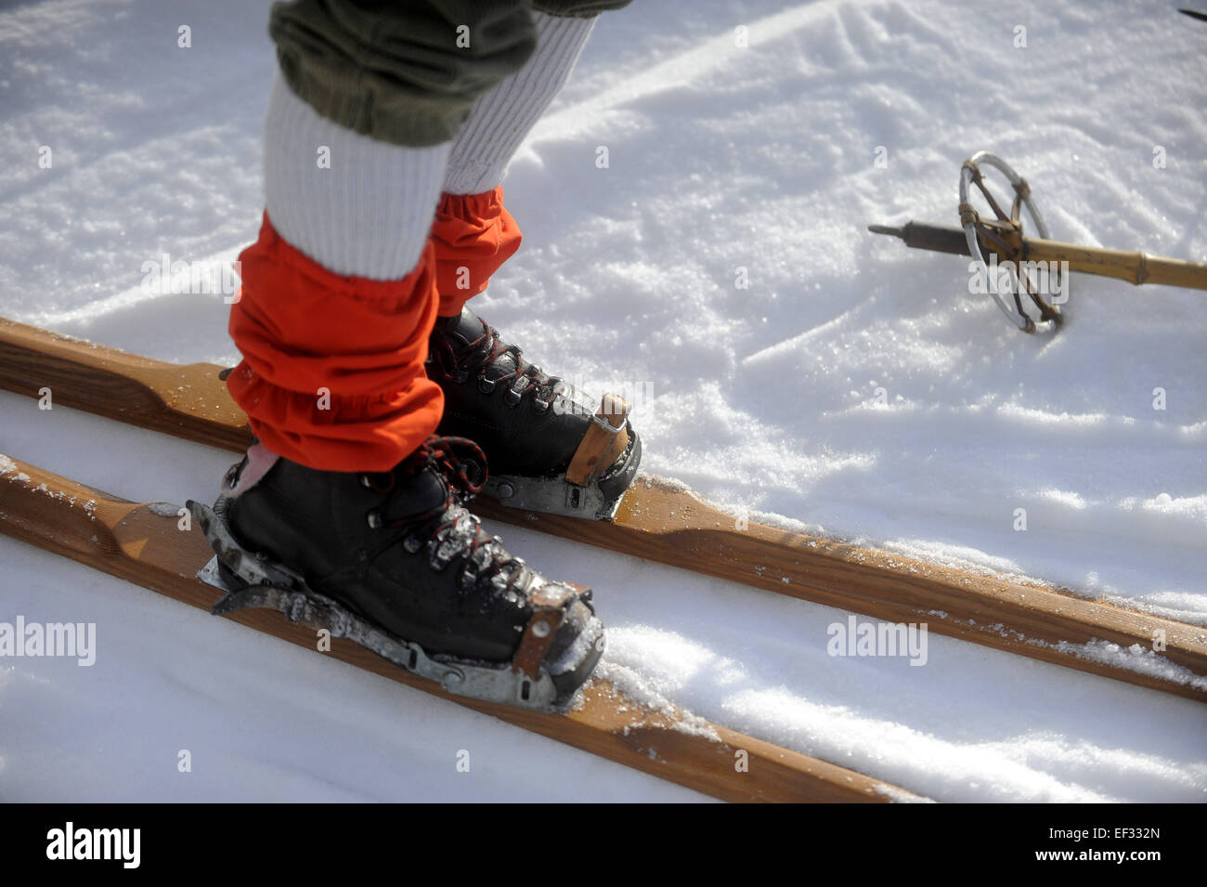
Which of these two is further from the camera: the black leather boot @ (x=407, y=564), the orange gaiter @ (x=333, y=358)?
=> The black leather boot is deeper.
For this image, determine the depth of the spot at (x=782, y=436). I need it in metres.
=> The camera is 1.309 metres from the spot at (x=782, y=436).
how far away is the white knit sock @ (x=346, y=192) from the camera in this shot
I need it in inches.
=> Roughly 31.6 inches.
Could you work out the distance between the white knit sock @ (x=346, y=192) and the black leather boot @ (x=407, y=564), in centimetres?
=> I'd say 28.9 centimetres.
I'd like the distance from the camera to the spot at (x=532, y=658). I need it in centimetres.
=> Roughly 95.8 centimetres from the viewpoint.
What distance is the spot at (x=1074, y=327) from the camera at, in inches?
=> That's 55.7 inches.
